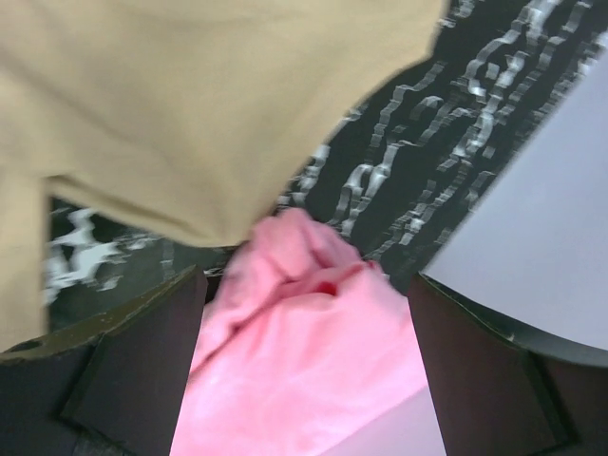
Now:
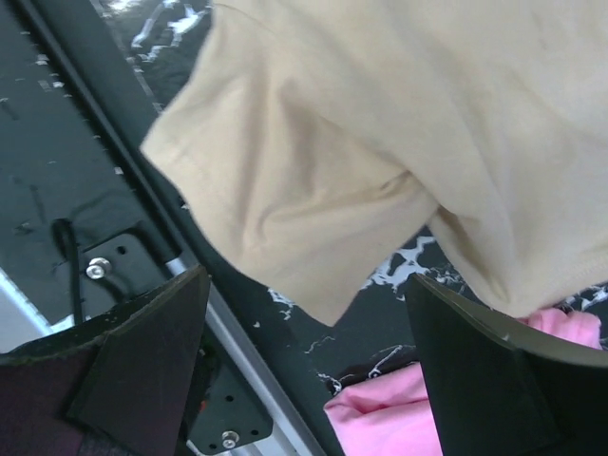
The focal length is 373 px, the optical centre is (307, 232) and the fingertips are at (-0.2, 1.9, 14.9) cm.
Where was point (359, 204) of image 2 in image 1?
out of view
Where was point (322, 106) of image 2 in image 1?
out of view
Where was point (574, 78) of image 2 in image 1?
out of view
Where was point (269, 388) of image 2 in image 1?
out of view
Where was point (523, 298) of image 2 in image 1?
[227, 224]
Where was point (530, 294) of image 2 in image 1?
[232, 215]
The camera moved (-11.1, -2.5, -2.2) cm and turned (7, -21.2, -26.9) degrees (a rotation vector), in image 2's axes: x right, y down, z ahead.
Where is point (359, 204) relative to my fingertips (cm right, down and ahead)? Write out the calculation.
Match in image 1: out of view, so can't triangulate
Depth by eye ≈ 22.6 cm
Right of the camera = (x - centre x) × depth / focal length = (359 - 307) × 22.6 / 373 = 3.2 cm
Down from the camera = (y - centre y) × depth / focal length = (204 - 232) × 22.6 / 373 = -1.7 cm
Offset = (right, down, depth) - fingertips = (3.2, -1.7, 22.6) - (-0.2, 1.9, 14.9) = (3.4, -3.6, 7.7) cm
If I closed now, would that point be between the fingertips? no
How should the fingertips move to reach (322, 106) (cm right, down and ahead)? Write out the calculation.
Match in image 1: out of view, so can't triangulate
Depth by eye ≈ 20.5 cm
Right of the camera = (x - centre x) × depth / focal length = (322 - 307) × 20.5 / 373 = 0.8 cm
Down from the camera = (y - centre y) × depth / focal length = (106 - 232) × 20.5 / 373 = -6.9 cm
Offset = (right, down, depth) - fingertips = (0.8, -6.9, 20.5) - (-0.2, 1.9, 14.9) = (1.0, -8.8, 5.6) cm
If I closed now, would that point be between the fingertips? no
